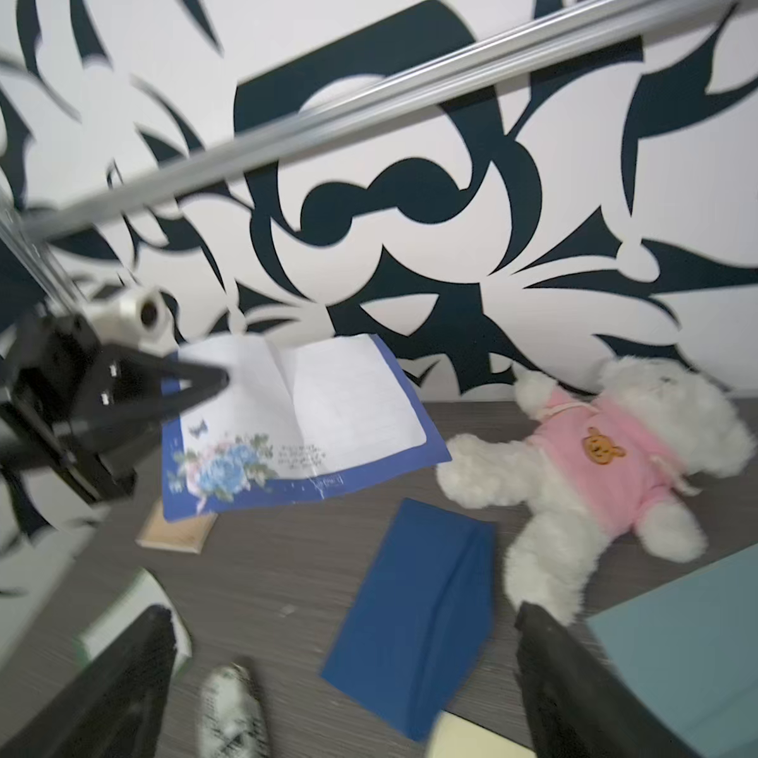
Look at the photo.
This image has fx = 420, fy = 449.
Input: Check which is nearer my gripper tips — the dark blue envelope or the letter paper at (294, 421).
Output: The letter paper
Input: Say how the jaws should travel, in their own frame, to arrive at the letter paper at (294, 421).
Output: 3.9 cm left, 5.3 cm down and 16.8 cm forward
